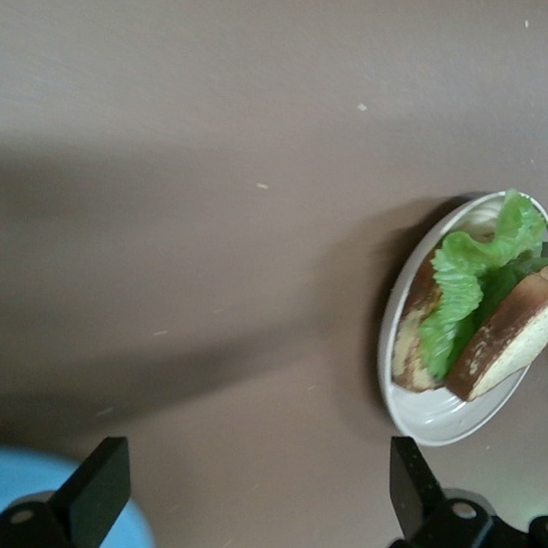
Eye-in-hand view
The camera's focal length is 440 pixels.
[request] Along the approach vector, what's the offset from the TCP to the slice at pixel (540, 305)?
[reply] 3.5 in.
[request] In which lateral direction, left or right, does the slice at pixel (540, 305) sit relative to the gripper?
[reply] Right.
[request] My camera shows the slice at pixel (540, 305); should I move up or down in this frame to point straight at it?
[reply] Up.
